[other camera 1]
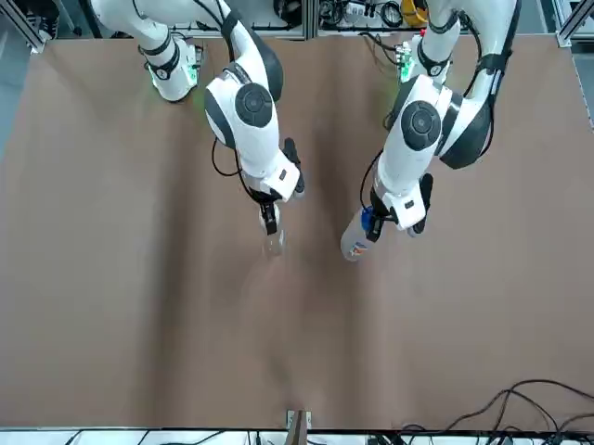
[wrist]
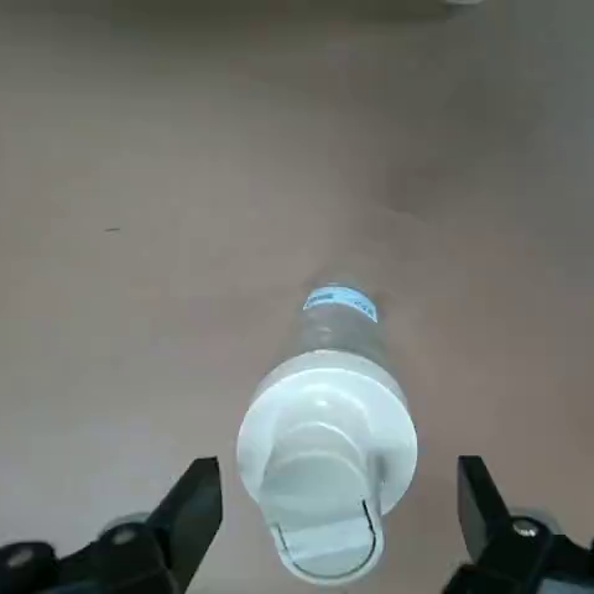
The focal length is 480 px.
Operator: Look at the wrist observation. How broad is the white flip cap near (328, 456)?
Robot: 5.7 cm
